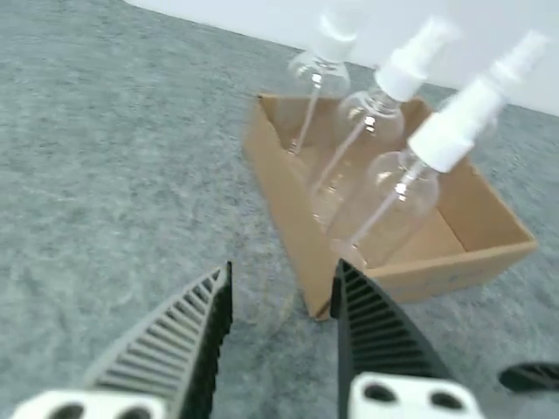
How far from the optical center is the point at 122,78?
0.958 feet

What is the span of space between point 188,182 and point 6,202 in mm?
99

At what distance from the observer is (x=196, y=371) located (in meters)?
0.085

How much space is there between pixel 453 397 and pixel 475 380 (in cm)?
16.7

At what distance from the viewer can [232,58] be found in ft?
1.101

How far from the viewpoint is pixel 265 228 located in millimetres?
244

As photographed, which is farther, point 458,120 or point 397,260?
point 397,260

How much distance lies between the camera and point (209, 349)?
0.096 meters

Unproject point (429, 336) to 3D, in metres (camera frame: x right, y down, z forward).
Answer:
(0.086, 0.071, 0.226)

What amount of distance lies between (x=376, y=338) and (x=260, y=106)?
0.204 metres

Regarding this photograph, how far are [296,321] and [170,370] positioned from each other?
0.451 ft

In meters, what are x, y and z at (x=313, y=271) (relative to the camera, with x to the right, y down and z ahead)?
(0.018, 0.031, 0.211)

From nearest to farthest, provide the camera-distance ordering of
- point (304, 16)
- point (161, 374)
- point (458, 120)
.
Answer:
point (161, 374), point (458, 120), point (304, 16)

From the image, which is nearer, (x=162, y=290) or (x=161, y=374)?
(x=161, y=374)

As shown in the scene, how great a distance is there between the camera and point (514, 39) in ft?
1.455

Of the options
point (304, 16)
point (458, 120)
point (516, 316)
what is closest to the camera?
point (458, 120)

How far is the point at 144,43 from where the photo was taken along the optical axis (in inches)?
12.68

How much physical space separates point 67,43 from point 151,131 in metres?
0.111

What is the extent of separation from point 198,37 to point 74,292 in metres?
0.241

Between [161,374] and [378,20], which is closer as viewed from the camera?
[161,374]

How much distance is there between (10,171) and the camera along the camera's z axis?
0.228 meters

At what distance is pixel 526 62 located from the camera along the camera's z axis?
5.81 inches

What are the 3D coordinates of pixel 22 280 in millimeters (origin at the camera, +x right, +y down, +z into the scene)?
(-127, 33, 196)
